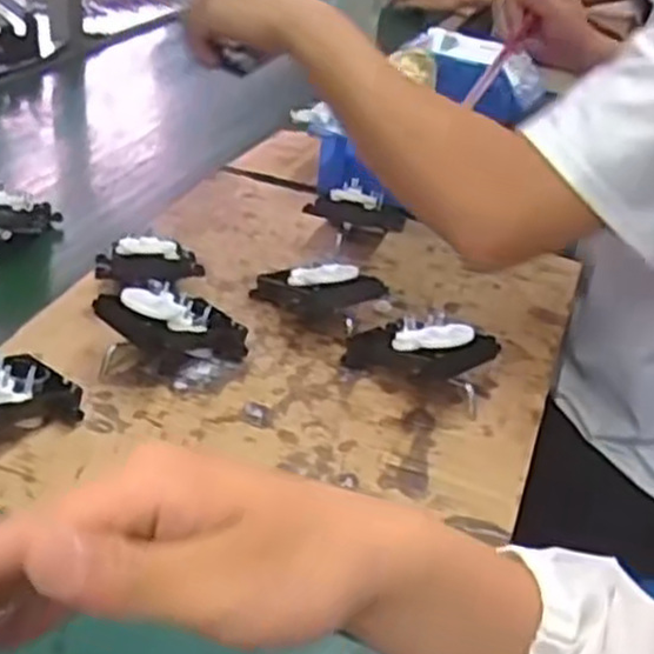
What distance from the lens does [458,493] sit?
1.857 feet

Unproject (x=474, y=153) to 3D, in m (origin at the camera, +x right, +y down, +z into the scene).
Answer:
(0.104, -0.122, 0.625)

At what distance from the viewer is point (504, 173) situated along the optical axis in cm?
61.8

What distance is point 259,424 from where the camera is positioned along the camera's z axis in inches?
23.82

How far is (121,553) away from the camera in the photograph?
0.862 feet

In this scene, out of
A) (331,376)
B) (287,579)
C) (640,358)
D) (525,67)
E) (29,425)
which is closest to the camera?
(287,579)

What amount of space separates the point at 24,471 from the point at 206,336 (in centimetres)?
17.0

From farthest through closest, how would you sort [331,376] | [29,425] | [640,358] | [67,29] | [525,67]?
[67,29], [525,67], [640,358], [331,376], [29,425]

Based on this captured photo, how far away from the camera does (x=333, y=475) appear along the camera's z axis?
56.8cm

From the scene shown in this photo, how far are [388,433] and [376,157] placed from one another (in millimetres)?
229

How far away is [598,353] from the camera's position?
817 millimetres

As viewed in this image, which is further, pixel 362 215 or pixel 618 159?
pixel 362 215

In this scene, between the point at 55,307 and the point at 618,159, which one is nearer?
the point at 618,159

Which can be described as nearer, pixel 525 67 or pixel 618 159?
pixel 618 159

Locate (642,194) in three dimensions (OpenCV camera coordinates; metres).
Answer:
(0.215, -0.090, 0.607)

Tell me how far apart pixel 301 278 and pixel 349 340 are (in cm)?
6.3

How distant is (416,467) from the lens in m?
0.58

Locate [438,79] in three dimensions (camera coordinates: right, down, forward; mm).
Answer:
(151, -337, 1210)

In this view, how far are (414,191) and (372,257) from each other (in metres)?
0.15

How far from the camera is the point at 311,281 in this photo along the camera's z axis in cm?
68.7

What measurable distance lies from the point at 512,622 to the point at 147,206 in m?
0.71

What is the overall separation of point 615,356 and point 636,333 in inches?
1.28

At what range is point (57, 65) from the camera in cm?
133.5
